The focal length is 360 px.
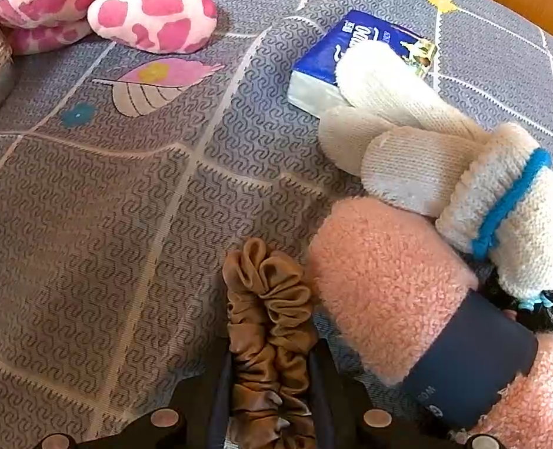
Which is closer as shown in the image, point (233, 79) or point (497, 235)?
point (497, 235)

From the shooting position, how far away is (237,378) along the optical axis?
4.07 inches

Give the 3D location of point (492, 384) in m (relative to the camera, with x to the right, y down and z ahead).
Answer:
(0.061, 0.043, 0.080)

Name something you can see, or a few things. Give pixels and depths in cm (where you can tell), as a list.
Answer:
- ruffled brown satin scrunchie (269, 343): 10.6 cm
- tissue pack (336, 49)
- fleecy pink roll (387, 289): 9.7 cm

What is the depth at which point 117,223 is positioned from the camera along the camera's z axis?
13.7 centimetres

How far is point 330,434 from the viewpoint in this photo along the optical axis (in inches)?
2.85

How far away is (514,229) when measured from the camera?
0.090 m

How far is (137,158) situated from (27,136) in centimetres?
7.2

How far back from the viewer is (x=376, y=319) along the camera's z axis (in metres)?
0.097

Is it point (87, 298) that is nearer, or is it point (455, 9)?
point (87, 298)

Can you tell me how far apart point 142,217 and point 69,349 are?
6.0cm

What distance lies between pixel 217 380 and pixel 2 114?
20.3 centimetres

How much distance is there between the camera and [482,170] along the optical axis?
0.094 m

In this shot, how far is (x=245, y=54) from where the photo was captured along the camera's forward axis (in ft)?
0.538

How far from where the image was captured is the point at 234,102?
0.156 meters

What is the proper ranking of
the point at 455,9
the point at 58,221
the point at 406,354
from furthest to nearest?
the point at 455,9, the point at 58,221, the point at 406,354

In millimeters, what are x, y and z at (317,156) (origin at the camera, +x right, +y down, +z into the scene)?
(18, -30, 157)

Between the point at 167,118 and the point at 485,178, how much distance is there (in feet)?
0.442
